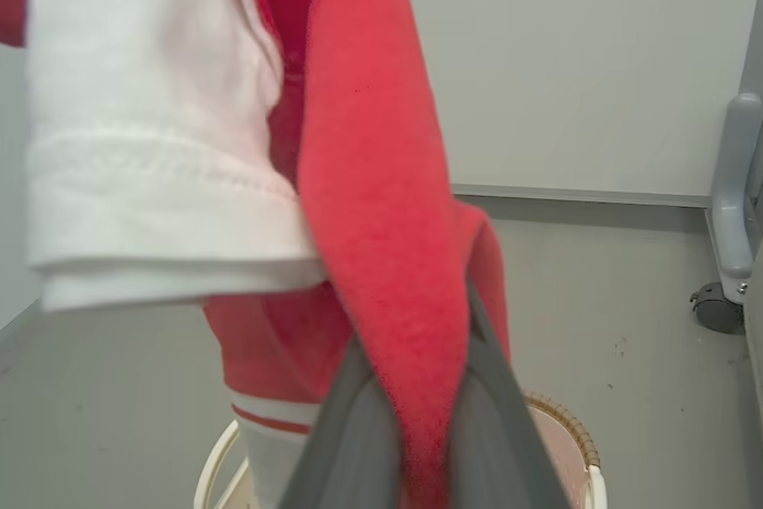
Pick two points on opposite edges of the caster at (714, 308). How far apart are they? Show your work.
Physical span ≈ 6.7 cm
Edge pixels: (697, 291), (737, 332)
Apparent span = √((737 - 697)² + (332 - 291)²) = 57 px
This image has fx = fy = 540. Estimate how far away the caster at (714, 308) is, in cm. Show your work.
Distance from the camera = focal length · physical span / apparent span = 540 · 6.7 / 57 = 63.5 cm
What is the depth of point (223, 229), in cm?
8.4
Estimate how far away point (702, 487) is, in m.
0.517
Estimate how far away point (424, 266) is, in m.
0.083
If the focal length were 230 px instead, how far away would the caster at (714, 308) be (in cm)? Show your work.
Distance from the camera = focal length · physical span / apparent span = 230 · 6.7 / 57 = 27.0 cm
